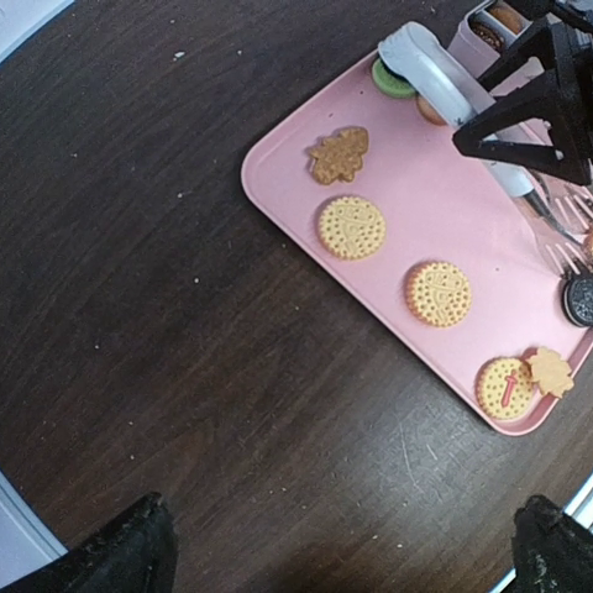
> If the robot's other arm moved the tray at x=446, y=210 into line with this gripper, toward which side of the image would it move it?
Left
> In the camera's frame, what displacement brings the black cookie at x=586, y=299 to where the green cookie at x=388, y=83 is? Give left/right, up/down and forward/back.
Left by 0.165m, then up by 0.180m, then forward by 0.004m
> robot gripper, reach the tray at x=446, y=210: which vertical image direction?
Up
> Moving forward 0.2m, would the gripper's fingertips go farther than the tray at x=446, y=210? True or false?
False
